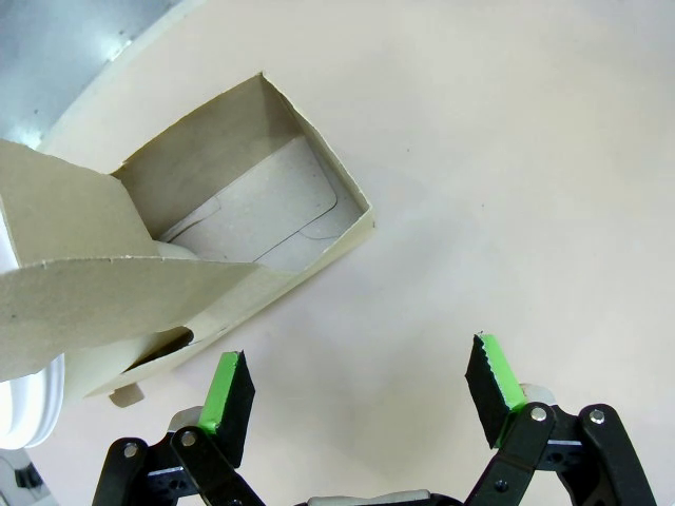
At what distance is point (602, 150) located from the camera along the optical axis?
0.219 meters

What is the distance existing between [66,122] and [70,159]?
43 millimetres

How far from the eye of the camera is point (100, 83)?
0.922ft

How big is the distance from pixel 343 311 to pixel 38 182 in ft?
0.604

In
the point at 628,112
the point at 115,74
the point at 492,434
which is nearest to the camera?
the point at 492,434

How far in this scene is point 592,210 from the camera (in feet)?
0.717

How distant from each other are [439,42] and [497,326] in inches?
7.90

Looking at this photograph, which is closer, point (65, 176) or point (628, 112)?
point (65, 176)

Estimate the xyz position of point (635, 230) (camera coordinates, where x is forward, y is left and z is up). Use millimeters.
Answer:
(212, -211, 20)

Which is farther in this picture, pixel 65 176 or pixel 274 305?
pixel 274 305

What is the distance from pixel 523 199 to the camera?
22.6 cm

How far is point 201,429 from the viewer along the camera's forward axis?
0.309 feet

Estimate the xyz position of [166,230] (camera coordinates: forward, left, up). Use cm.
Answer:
(25.2, 12.1, 2.0)

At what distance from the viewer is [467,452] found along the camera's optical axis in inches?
8.73

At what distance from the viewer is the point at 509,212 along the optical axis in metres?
0.227

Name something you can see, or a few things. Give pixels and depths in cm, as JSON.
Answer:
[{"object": "carrier", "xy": [211, 227], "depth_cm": 25.4}]

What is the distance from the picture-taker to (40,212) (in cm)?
9.3

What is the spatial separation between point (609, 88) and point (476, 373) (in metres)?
0.252
